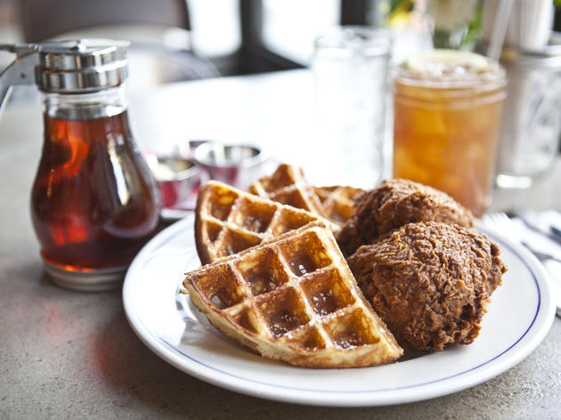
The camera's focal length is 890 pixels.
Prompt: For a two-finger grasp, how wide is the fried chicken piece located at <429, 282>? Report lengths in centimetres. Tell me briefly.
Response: About 7.8 cm.

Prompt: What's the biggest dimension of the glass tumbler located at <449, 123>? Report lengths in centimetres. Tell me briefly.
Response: 12.2 cm end to end.

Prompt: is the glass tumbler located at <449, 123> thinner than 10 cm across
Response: yes

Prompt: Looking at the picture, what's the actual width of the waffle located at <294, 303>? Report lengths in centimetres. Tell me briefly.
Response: It's about 7.9 cm across.

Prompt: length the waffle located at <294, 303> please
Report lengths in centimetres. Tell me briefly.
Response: Estimated 12.3 cm.

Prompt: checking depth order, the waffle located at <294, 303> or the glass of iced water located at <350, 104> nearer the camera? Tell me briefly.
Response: The waffle sits closer.

